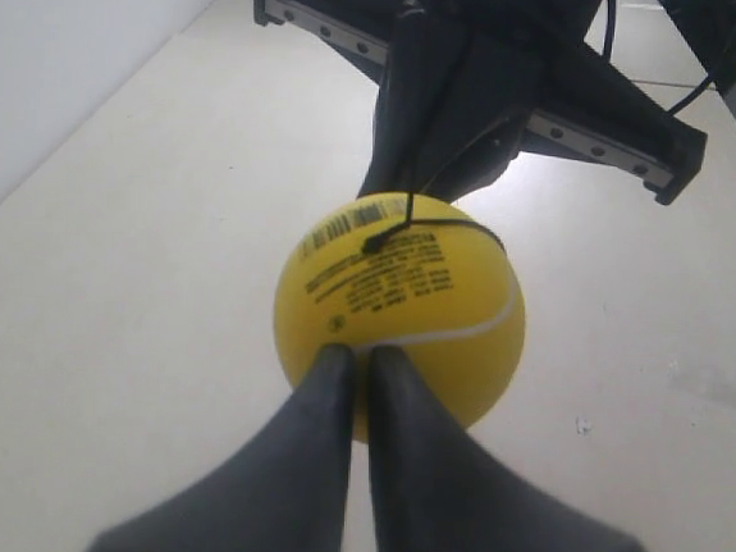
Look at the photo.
Q: distance from camera to the surface at (384, 292), in m? Answer in JSON.
A: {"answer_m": 0.131}
Q: Distance of the surface at (520, 461) from the lens, in m? Answer in JSON.
A: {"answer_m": 0.369}
Q: Which one is more distant from the lens: the surface at (261, 491) or the surface at (471, 49)? Answer in JSON.
A: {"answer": "surface at (471, 49)"}
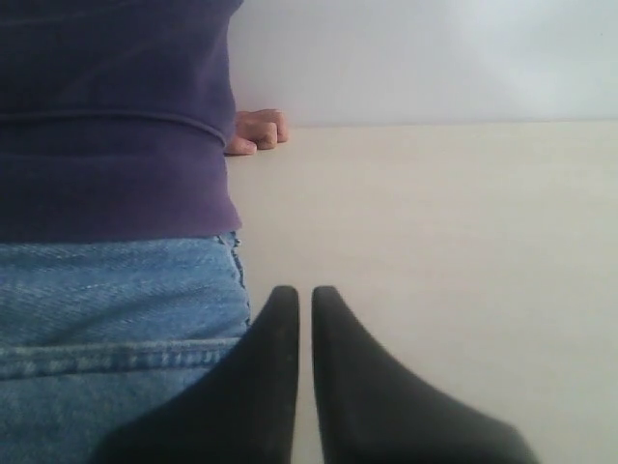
Q: distance from camera to the surface at (395, 37), in m? Answer in JSON.
A: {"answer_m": 0.620}
Q: Distance of the surface at (260, 369) from the lens, in m? Answer in JSON.
A: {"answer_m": 0.076}
Q: Which one is more distant from the lens: the surface at (580, 267) or the surface at (440, 18)? Answer in JSON.
A: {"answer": "surface at (440, 18)"}
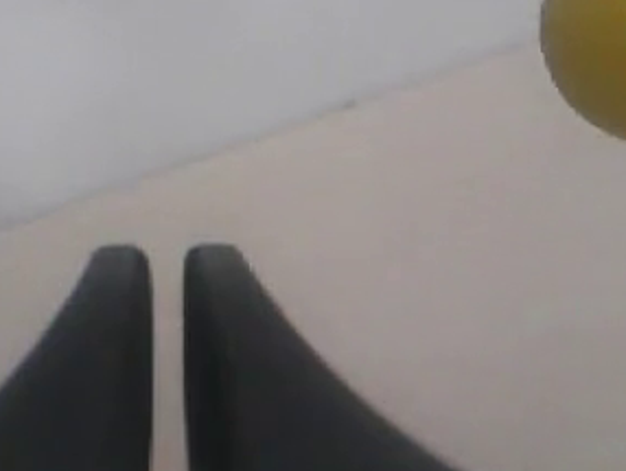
Q: distance from camera to the surface at (233, 340), in m? Answer in JSON.
A: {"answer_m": 0.091}
Q: Distance of the surface at (414, 88) from the lens, in m? Answer in JSON.
A: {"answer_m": 0.796}
Q: Which one is more distant from the lens: the surface at (386, 303) or the surface at (561, 104)? Answer in JSON.
A: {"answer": "surface at (561, 104)"}
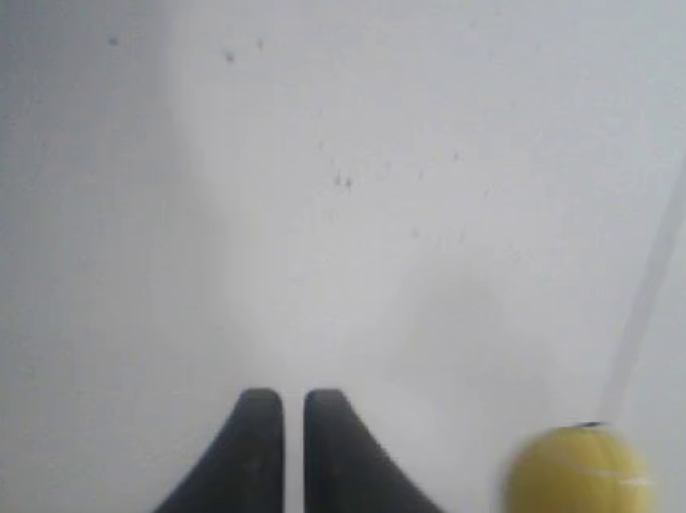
Q: distance from camera to the surface at (465, 206), in m? Answer in JSON.
A: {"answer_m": 0.666}
Q: Distance of the surface at (600, 91) from the lens, in m? Answer in JSON.
A: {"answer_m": 0.647}
